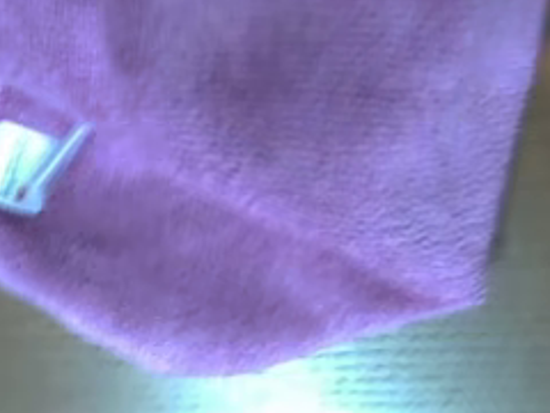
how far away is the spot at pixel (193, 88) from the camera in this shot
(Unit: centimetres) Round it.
15
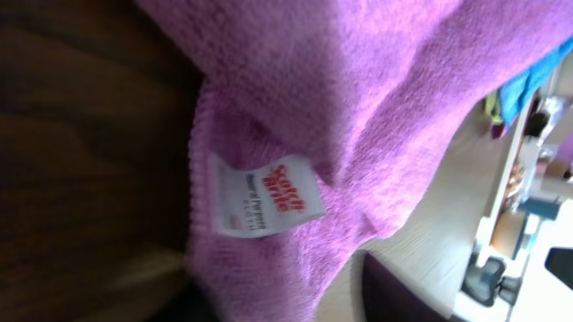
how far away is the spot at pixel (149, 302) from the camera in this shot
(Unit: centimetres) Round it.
8
